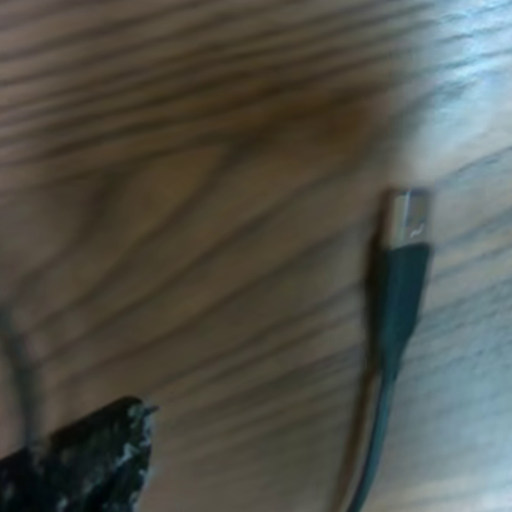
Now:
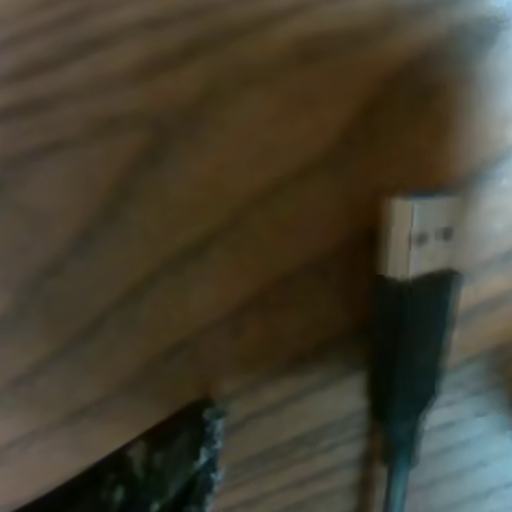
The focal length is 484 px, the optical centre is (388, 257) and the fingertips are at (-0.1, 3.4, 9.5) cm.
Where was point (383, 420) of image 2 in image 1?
[376, 344]
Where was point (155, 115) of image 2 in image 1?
[234, 133]
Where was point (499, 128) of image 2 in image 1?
[461, 151]
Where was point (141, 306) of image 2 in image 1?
[212, 264]
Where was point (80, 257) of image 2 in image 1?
[173, 228]
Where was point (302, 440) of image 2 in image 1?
[318, 364]
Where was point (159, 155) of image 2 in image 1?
[236, 160]
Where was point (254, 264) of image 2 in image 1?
[294, 236]
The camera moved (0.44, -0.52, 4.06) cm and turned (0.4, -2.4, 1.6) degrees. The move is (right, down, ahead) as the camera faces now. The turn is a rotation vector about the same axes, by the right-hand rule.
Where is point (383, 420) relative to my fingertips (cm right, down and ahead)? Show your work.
Same point in image 1: (376, 344)
Lens distortion: small
With the camera's turn undone = (376, 344) rotated by (-0.4, 2.4, -1.6) degrees = (399, 348)
Parallax in y = 348 - 420 = -72 px
Pixels from centre = 348 - 257 = 91 px
Depth = (focal length × move down - pixels from centre × move ahead) / parallax = (484 × (-0.52) - 91 × 4.06) / (-72) = (-251.68 - 369.46) / (-72) = -621.14 / (-72) = 8.6 cm
Right of the camera = (x - centre x) × depth / focal length = (383 - 388) × 8.6 / 484 = -0.1 cm
Down from the camera = (y - centre y) × depth / focal length = (420 - 257) × 8.6 / 484 = 2.9 cm
From the fingertips = (right, down, depth) - fingertips = (-0.1, 2.9, 8.6) - (-0.1, 3.4, 9.5) = (0.0, -0.5, -0.9) cm
Between the fingers? yes
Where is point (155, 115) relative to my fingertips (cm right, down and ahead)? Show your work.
Same point in image 1: (234, 133)
Lens distortion: small
With the camera's turn undone = (234, 133) rotated by (-0.4, 2.4, -1.6) degrees = (253, 142)
Parallax in x = 253 - 155 = 98 px
Pixels from centre = 253 - 388 = -135 px
Depth = (focal length × move right - pixels from centre × move ahead) / parallax = (484 × 0.44 - (-135) × 4.06) / 98 = (212.96 - (-548.1)) / 98 = 761.06 / 98 = 7.8 cm
Right of the camera = (x - centre x) × depth / focal length = (155 - 388) × 7.8 / 484 = -3.8 cm
Down from the camera = (y - centre y) × depth / focal length = (115 - 257) × 7.8 / 484 = -2.3 cm
From the fingertips = (right, down, depth) - fingertips = (-3.8, -2.3, 7.8) - (-0.1, 3.4, 9.5) = (-3.7, -5.7, -1.7) cm
Between the fingers? no
